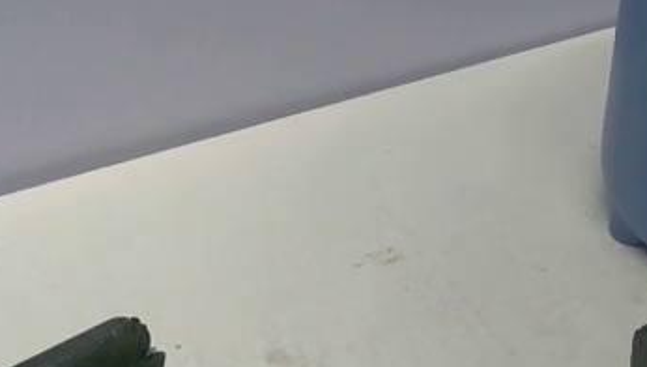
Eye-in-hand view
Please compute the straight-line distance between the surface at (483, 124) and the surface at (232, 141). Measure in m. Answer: 0.228 m
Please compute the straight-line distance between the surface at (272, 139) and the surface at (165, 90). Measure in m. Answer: 0.099 m
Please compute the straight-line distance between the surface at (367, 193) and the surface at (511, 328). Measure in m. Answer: 0.180 m
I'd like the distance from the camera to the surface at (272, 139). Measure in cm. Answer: 73.3 cm
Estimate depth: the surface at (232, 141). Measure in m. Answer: 0.735 m
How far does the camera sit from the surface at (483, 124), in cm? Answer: 74.3 cm
